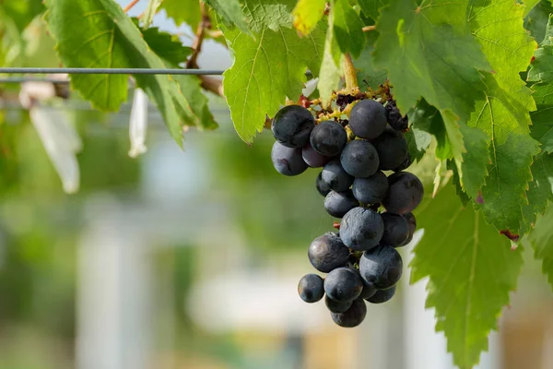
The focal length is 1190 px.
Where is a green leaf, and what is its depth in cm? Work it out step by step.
Position in the image: (267, 74)
Edges: (232, 121), (317, 29)
Apparent size = √((317 - 232)² + (121 - 29)²) = 125 px
True size ≈ 6.0 cm
Distance = focal length × true size / apparent size = 1190 × 6.0 / 125 = 57.1 cm
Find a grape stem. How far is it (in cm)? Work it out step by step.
Position in the image: (349, 73)
Edges: (347, 53), (352, 91)
Apparent size = √((352 - 347)² + (91 - 53)²) = 38 px
True size ≈ 1.8 cm
Distance = focal length × true size / apparent size = 1190 × 1.8 / 38 = 56.4 cm
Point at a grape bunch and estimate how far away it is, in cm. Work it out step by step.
Position in the image: (352, 201)
Edges: (352, 101), (361, 321)
Apparent size = √((361 - 352)² + (321 - 101)²) = 220 px
True size ≈ 10.0 cm
Distance = focal length × true size / apparent size = 1190 × 10.0 / 220 = 54.1 cm
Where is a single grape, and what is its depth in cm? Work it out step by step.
Position in the image: (403, 193)
Edges: (394, 212), (412, 173)
Apparent size = √((412 - 394)² + (212 - 173)²) = 43 px
True size ≈ 2.0 cm
Distance = focal length × true size / apparent size = 1190 × 2.0 / 43 = 55.3 cm
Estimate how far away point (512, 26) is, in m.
0.552
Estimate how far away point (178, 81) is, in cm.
66.1
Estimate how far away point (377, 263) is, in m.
0.542
